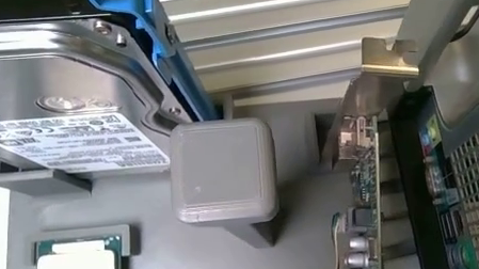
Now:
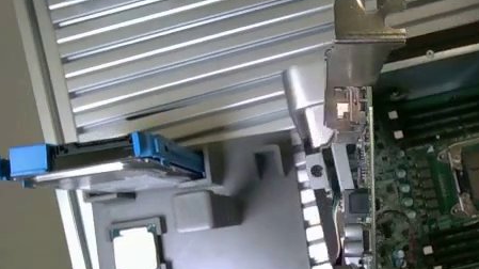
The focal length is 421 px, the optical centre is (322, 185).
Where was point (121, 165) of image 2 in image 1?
[53, 39]
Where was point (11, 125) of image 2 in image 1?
out of view
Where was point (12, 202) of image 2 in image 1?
out of view
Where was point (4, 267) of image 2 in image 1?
out of view
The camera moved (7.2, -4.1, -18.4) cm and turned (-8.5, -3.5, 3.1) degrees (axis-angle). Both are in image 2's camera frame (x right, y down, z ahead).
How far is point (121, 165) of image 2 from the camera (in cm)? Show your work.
In image 1: (53, 39)
Lens distortion: small
Without the rotation = (53, 39) rotated by (8.5, 3.5, -3.1) degrees = (64, -13)
Disparity in y = -13 - 165 = -178 px
Pixels from centre = -13 - 185 = -198 px
Depth = (focal length · move down - pixels from centre · move ahead) / disparity = (421 · (-4.1) - (-198) · (-18.4)) / (-178) = (-1726.1 - 3643.2) / (-178) = -5369.3 / (-178) = 30.2 cm
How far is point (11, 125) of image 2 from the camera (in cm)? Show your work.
In image 1: out of view, so can't triangulate
Estimated depth ≈ 128.0 cm
